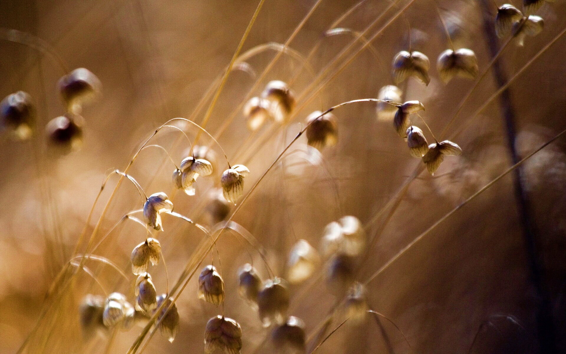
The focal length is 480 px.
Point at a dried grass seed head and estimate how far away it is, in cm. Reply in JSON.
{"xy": [411, 67], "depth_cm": 15.5}
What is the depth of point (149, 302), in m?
0.131
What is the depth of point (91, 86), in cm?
16.2
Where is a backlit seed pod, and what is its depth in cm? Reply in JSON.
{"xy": [273, 302], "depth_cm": 14.2}
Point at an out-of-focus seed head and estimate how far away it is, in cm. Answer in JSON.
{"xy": [168, 317], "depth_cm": 13.9}
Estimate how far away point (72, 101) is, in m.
0.160
